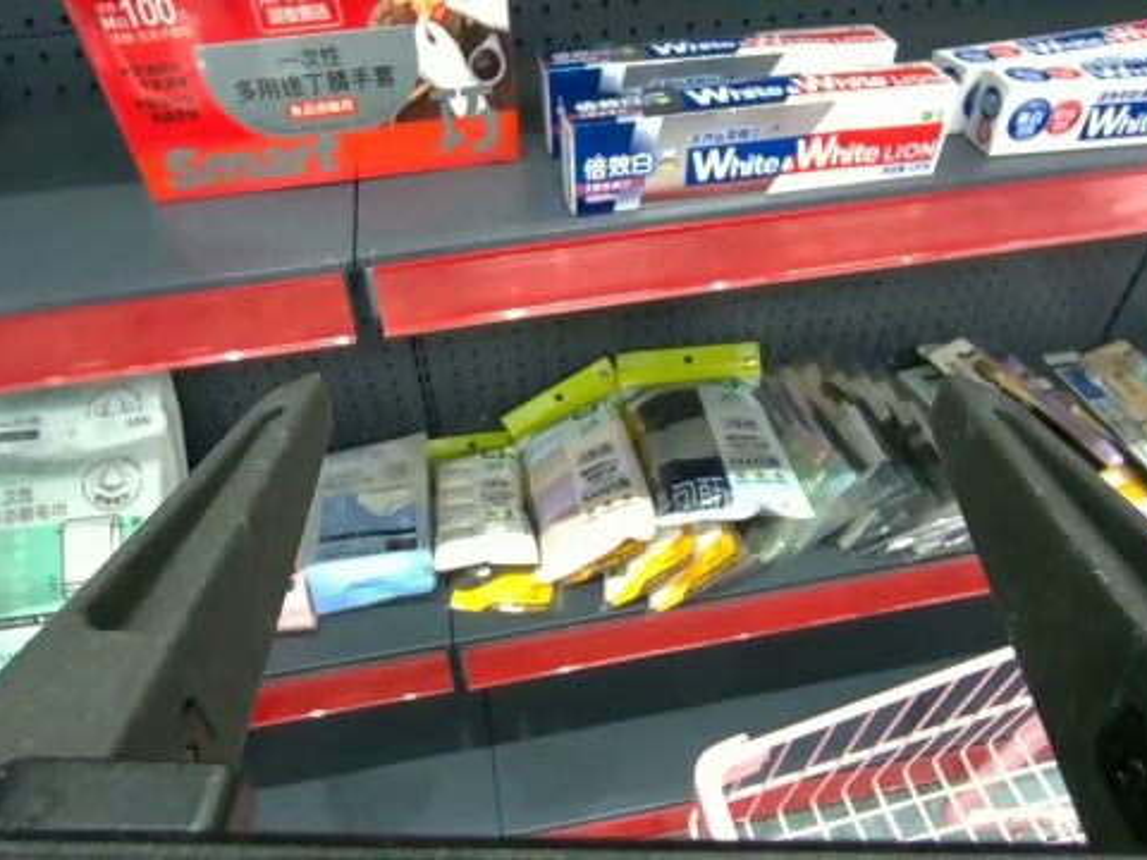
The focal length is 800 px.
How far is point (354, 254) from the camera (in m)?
0.451
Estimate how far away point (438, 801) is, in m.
1.013
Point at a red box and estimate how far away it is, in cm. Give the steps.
Position in the image: (273, 94)
Edge pixels: (111, 100), (514, 100)
Apparent size = 514 − 111 = 403 px
True size ≈ 23.4 cm
Distance = focal length × true size ÷ apparent size = 800 × 23.4 ÷ 403 = 46.5 cm
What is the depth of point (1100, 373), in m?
0.931
